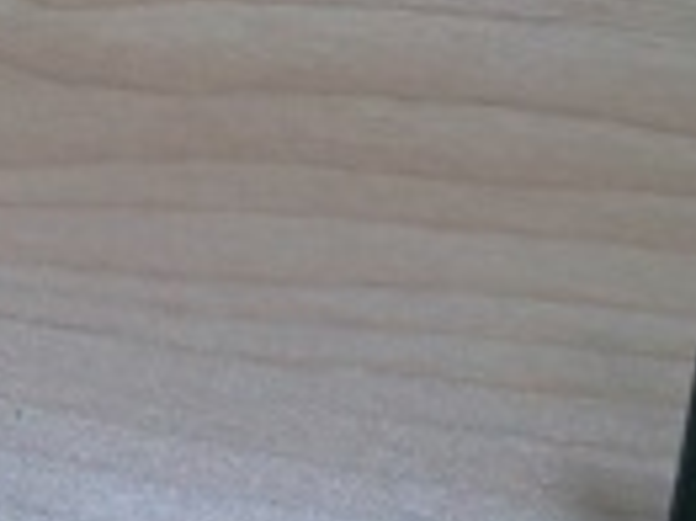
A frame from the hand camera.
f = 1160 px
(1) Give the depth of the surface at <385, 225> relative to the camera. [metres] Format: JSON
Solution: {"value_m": 0.126}
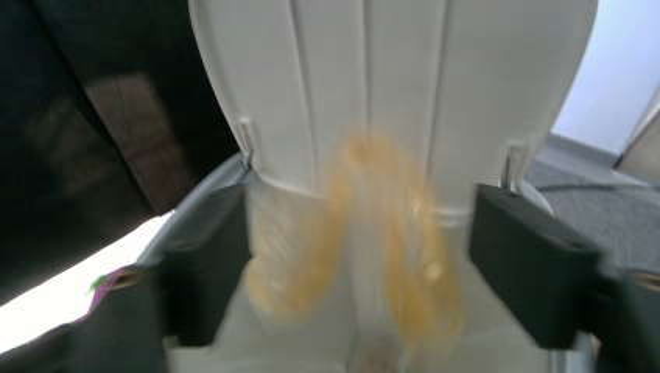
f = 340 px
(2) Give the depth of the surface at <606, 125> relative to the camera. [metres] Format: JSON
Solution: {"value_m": 1.381}
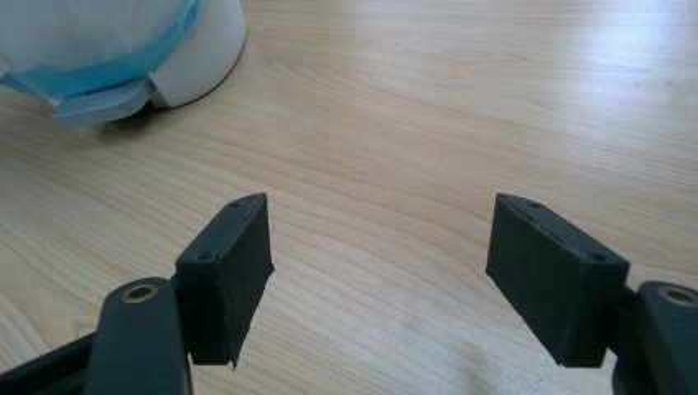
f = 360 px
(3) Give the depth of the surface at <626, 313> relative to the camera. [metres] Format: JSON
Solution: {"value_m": 0.066}
